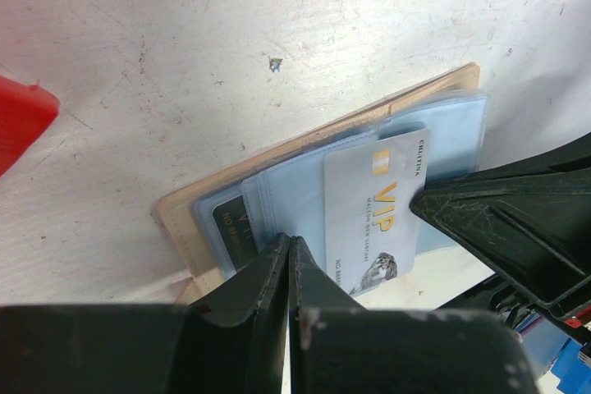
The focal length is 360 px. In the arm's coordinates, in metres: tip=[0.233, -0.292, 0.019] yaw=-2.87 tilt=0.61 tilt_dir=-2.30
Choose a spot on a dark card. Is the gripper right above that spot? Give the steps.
Dark card: at (231, 219)
Where the gripper would land: (275, 226)
Gap right in the picture ≈ -0.021 m
Gap up in the picture ≈ 0.015 m
Picture right, in the arm's axes = (cos(yaw), sin(yaw)) = (cos(-2.87), sin(-2.87)) = (-0.963, -0.268)
Picture up, in the arm's axes = (-sin(yaw), cos(yaw)) = (0.268, -0.963)
Move = gap right × picture right + gap up × picture up = -0.021 × (-0.963, -0.268) + 0.015 × (0.268, -0.963) = (0.024, -0.009) m
Goal = tip + move = (0.233, -0.292) + (0.024, -0.009) = (0.257, -0.301) m
Distance to move = √(0.024² + (-0.009)²) = 0.026 m
Lined up (within 0.02 m)? 0.026 ≥ 0.02, so no
